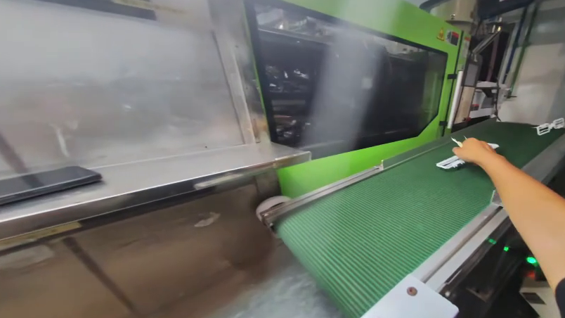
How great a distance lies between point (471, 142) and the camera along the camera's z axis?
0.400 m

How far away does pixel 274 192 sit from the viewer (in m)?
0.630

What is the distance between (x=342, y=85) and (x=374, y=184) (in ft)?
2.371

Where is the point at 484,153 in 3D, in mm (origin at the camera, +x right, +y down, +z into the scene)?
(394, -15, 343)

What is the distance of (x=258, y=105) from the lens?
0.530 metres

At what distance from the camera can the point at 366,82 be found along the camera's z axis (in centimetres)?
94.8

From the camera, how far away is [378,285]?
28.0 cm

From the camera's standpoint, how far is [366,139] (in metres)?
1.090

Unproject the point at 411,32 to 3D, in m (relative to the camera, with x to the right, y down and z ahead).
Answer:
(0.433, -0.610, 0.697)

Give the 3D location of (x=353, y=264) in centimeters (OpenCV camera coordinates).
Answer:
(10.1, 21.5, 32.9)

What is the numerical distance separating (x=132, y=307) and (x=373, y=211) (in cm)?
53.5

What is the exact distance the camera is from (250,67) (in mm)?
496

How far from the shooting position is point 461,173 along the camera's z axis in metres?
0.470

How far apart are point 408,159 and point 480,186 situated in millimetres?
227

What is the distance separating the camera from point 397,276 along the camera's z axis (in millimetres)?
276
